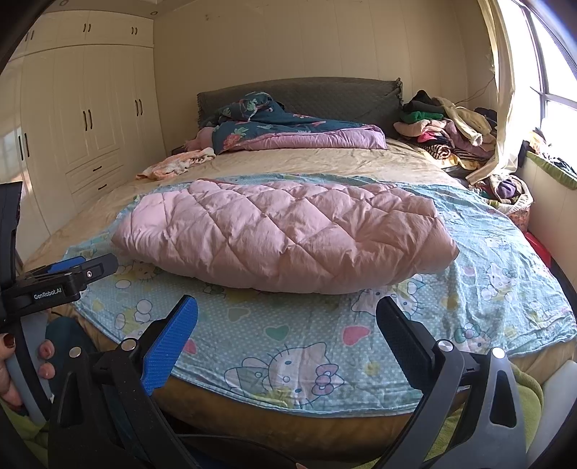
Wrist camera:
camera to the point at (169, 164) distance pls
115.8 cm.
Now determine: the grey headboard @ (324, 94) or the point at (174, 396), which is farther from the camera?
The grey headboard @ (324, 94) is deeper.
